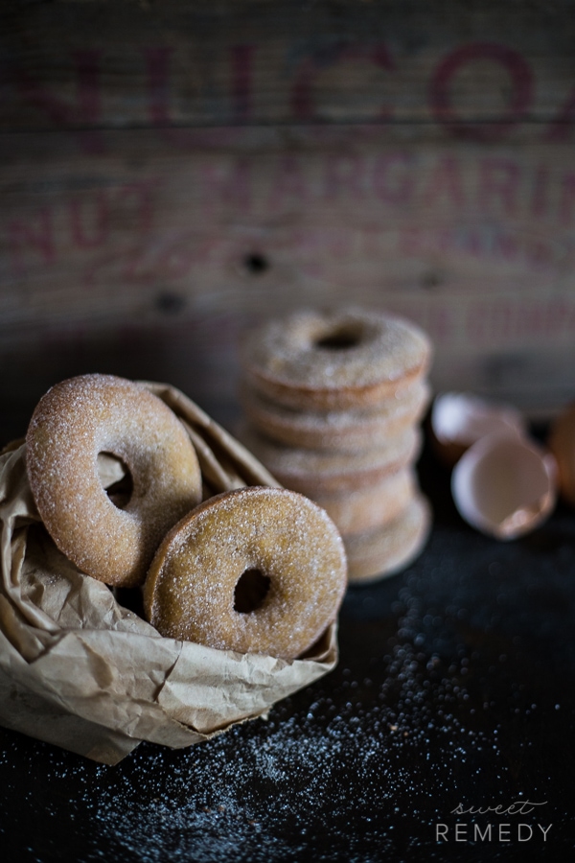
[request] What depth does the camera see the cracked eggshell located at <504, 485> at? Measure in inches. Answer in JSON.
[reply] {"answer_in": 19.3}
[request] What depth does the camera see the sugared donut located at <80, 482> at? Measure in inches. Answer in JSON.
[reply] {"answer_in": 13.8}
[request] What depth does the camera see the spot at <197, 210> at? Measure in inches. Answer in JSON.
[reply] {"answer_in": 19.4}
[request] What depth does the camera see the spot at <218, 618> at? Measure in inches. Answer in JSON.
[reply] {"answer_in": 14.1}
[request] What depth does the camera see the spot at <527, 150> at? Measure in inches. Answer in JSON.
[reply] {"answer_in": 19.7}
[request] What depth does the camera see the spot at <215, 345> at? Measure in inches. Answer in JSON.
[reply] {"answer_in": 20.9}
